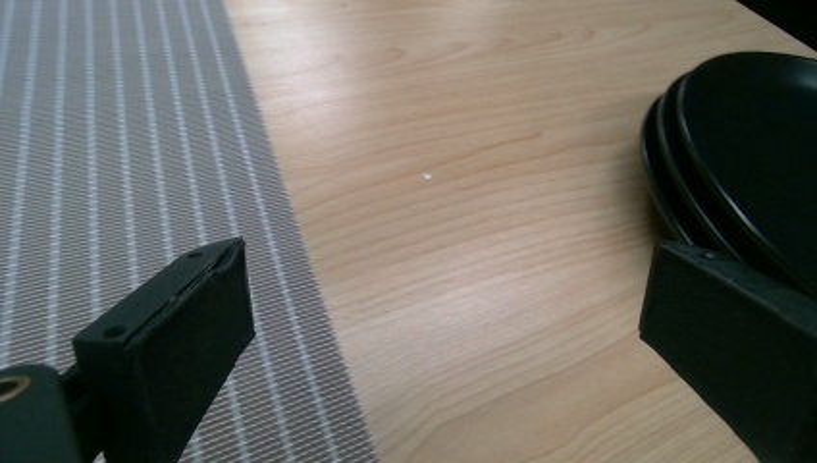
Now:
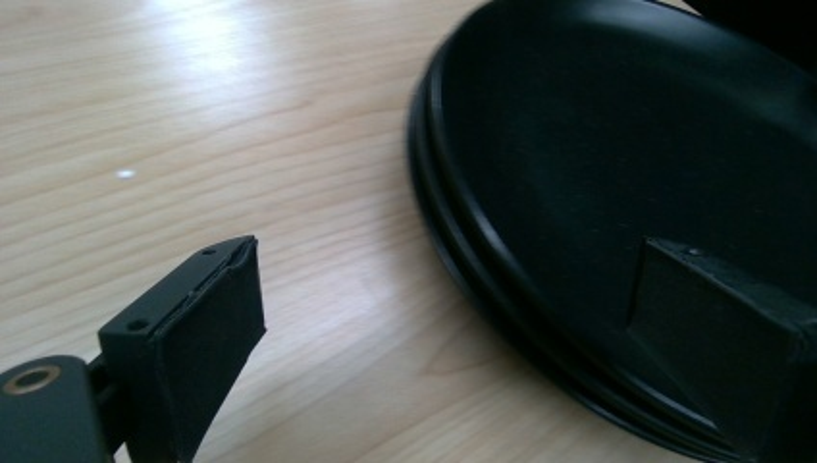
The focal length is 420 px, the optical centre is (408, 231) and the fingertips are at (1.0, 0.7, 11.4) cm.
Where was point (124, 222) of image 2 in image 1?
[434, 211]
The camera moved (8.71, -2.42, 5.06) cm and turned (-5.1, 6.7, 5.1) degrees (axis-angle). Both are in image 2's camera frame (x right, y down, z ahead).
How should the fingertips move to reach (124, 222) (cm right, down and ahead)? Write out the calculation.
In image 1: (434, 211)
Lens distortion: small
Without the rotation = (434, 211) rotated by (5.1, -6.7, -5.1) degrees = (381, 173)
Parallax in x = 381 - 124 = 257 px
Pixels from centre = 381 - 408 = -27 px
Depth = (focal length * move right - pixels from centre * move ahead) / parallax = (420 * 8.71 - (-27) * 5.06) / 257 = (3658.2 - (-136.62)) / 257 = 3794.82 / 257 = 14.8 cm
Right of the camera = (x - centre x) * depth / focal length = (124 - 408) * 14.8 / 420 = -10.0 cm
Down from the camera = (y - centre y) * depth / focal length = (222 - 231) * 14.8 / 420 = -0.3 cm
Offset = (right, down, depth) - fingertips = (-10.0, -0.3, 14.8) - (1.0, 0.7, 11.4) = (-11.0, -1.0, 3.4) cm
Between the fingers? no
